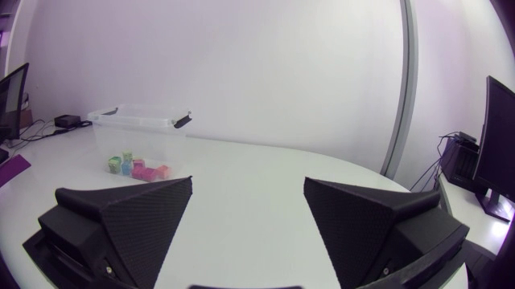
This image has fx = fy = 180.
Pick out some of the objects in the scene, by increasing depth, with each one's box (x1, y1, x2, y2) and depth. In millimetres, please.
clear plastic storage box: [88, 104, 191, 181]; 380 mm
green cube: [122, 150, 133, 162]; 398 mm
pink cube: [133, 159, 145, 168]; 404 mm
green cube: [109, 157, 122, 174]; 407 mm
pink cube: [156, 165, 171, 179]; 409 mm
blue cube: [122, 161, 132, 175]; 411 mm
pink cube: [142, 168, 156, 181]; 414 mm
pink cube: [132, 166, 145, 179]; 415 mm

